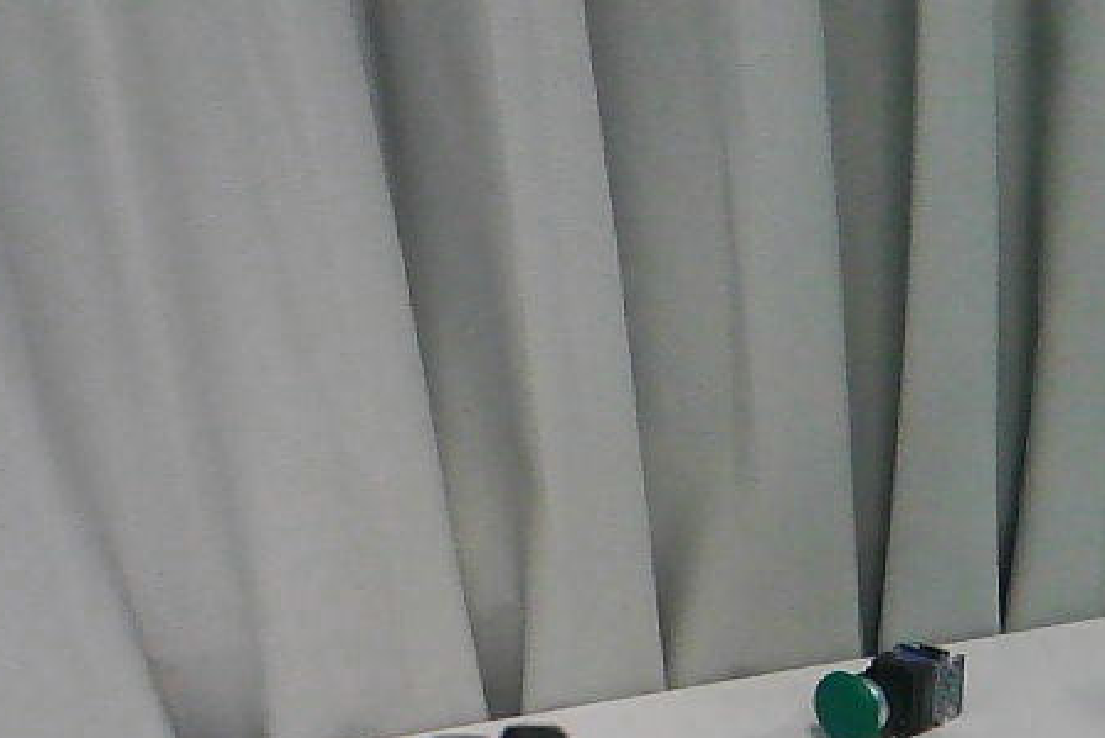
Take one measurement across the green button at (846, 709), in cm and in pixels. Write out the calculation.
True size ≈ 3.5 cm
Opposite edges: (815, 709), (886, 709)
Size in pixels = 886 - 815 = 71 px
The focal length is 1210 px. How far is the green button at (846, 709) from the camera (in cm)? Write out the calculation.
Depth = focal length × true size / size in pixels = 1210 × 3.5 / 71 = 59.6 cm
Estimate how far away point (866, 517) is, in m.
0.685
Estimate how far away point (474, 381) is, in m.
0.630
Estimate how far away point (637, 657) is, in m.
0.678
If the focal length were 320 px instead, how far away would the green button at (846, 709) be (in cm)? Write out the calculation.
Depth = focal length × true size / size in pixels = 320 × 3.5 / 71 = 15.8 cm
